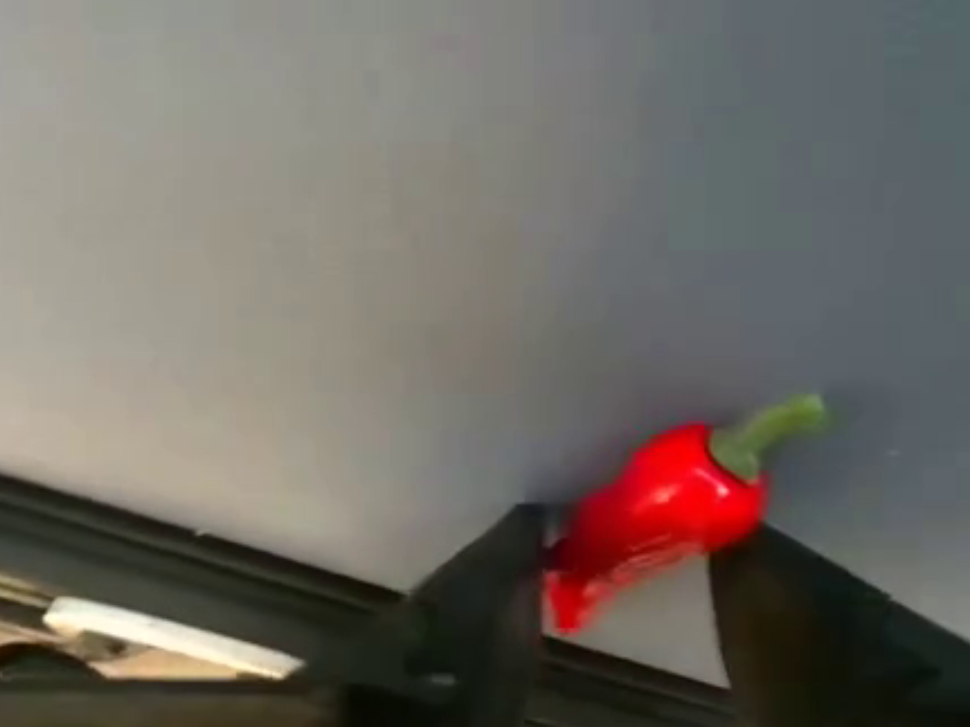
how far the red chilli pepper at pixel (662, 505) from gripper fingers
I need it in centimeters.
About 1.5 centimetres straight-line.

